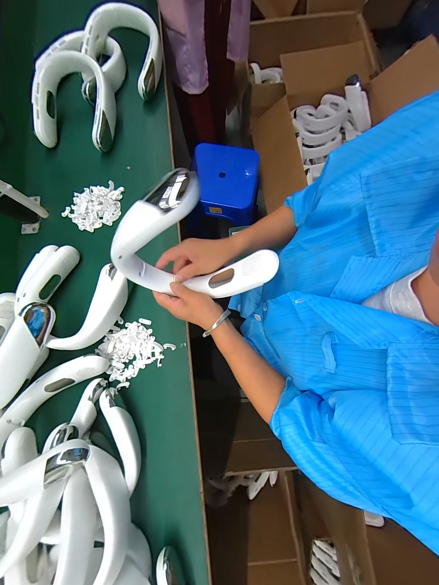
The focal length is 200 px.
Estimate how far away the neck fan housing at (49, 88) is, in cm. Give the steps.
Endpoints: (55, 51), (54, 147)
Actual size: about 23.5 cm
Size in the image = sqrt((55 - 54)^2 + (147 - 51)^2) = 96 px
Depth = focal length * actual size / size in the image = 200 * 23.5 / 96 = 49.0 cm
